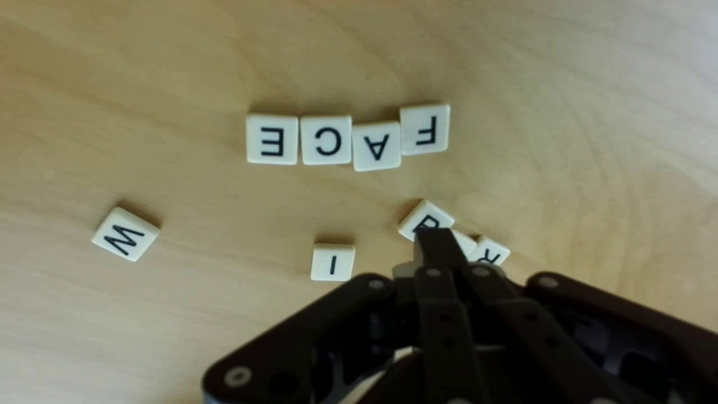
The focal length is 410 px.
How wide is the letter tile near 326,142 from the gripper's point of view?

19 mm.

